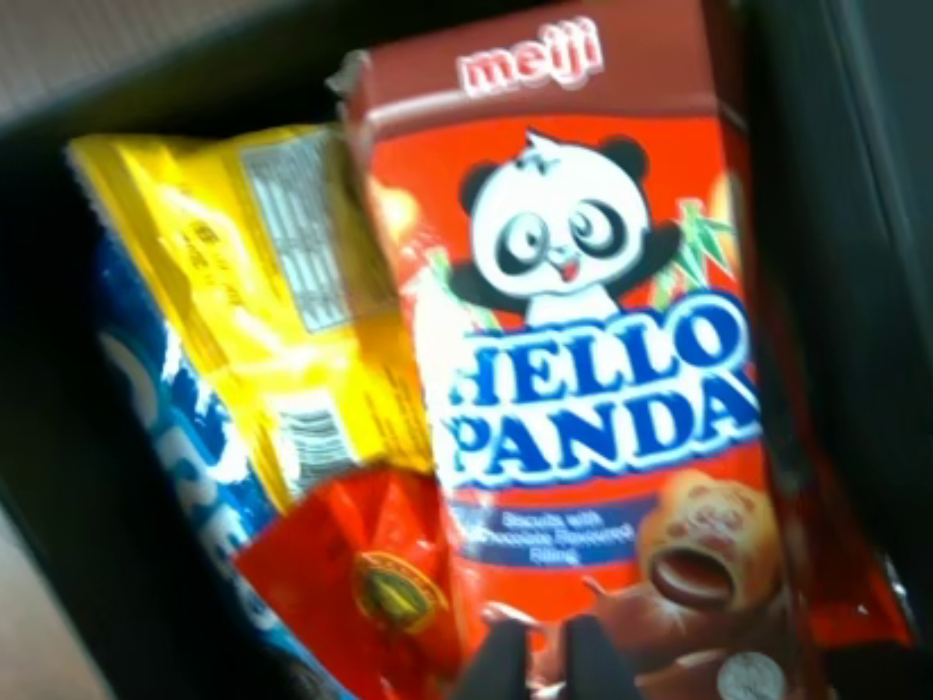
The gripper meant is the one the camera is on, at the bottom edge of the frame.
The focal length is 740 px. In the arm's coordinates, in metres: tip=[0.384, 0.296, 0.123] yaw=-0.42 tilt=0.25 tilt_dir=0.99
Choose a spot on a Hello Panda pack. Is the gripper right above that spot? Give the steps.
Hello Panda pack: at (589, 388)
Spot straight below the gripper: (527, 542)
Offset right in the picture ~ 0.012 m
Offset up in the picture ~ 0.030 m
Picture right, in the arm's axes = (cos(yaw), sin(yaw)) = (cos(-0.42), sin(-0.42)) = (0.913, -0.408)
Picture up, in the arm's axes = (-sin(yaw), cos(yaw)) = (0.408, 0.913)
Move = offset right * picture right + offset up * picture up = 0.012 * (0.913, -0.408) + 0.030 * (0.408, 0.913) = (0.023, 0.022) m
New position = tip + move = (0.384, 0.296) + (0.023, 0.022) = (0.407, 0.318) m
Distance to move = sqrt(0.023**2 + 0.022**2) = 0.032 m
Lined up (within 0.02 m)? 0.032 >= 0.02, so no
